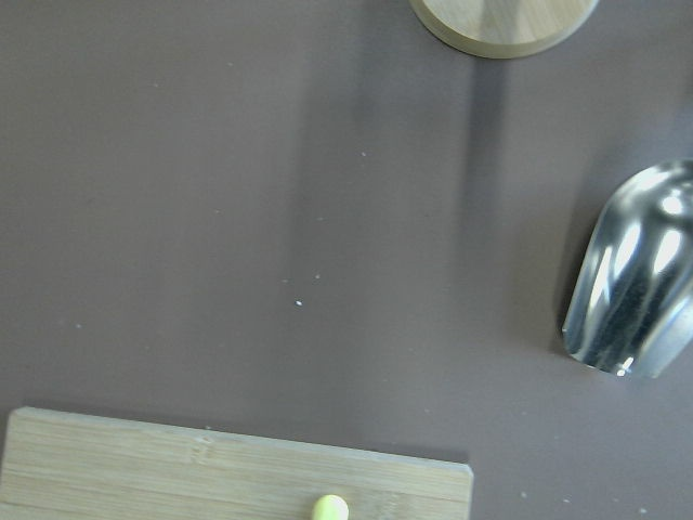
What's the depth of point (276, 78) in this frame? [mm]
Depth: 379mm.
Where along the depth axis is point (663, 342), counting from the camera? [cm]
32.7cm or so.
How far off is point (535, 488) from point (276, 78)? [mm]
They're about 350mm apart.
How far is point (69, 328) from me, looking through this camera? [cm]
I'd estimate 37.7cm.
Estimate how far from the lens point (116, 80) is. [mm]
Approximately 387mm.
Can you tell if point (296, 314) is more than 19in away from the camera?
No
